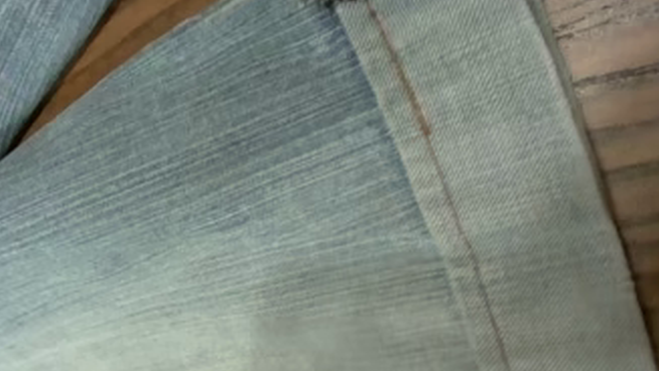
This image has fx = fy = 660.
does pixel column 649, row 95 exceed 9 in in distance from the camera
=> No.
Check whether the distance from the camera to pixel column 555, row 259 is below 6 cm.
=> No.
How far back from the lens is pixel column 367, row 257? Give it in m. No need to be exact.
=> Around 0.15 m.
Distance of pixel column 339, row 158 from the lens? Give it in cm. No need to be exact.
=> Around 15 cm.
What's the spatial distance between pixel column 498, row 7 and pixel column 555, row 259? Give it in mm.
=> Around 51 mm.
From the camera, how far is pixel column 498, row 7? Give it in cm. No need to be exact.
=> Around 13 cm.
